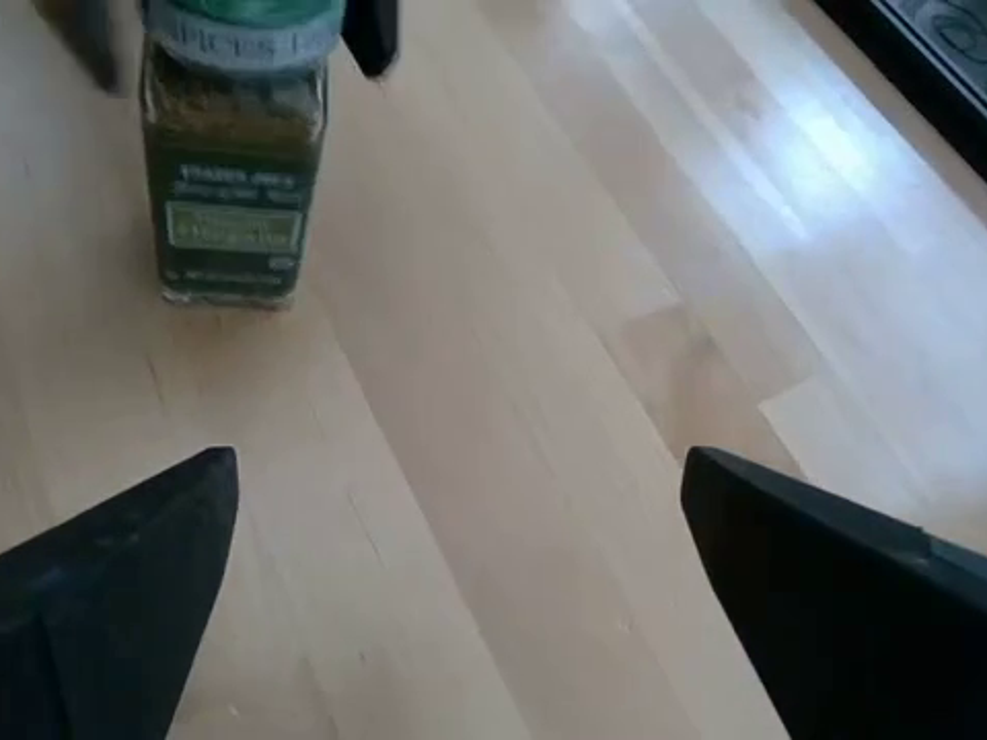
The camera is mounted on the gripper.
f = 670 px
Question for the scene: gripper goes 2.1 centimetres ahead in its facing direction — is the green jar located at [237, 38] still beyond it?
[A] Yes
[B] No
A
To center the gripper on the green-lidded spice jar located at [233, 126], go left or right?
[A] right
[B] left
B
wrist cam: the green jar located at [237, 38] above or below the jaws' center line, how far
[A] down: 7 centimetres
[B] up: 7 centimetres
B
sideways offset the green jar located at [237, 38] vs gripper
[A] left: 4 centimetres
[B] right: 4 centimetres
A
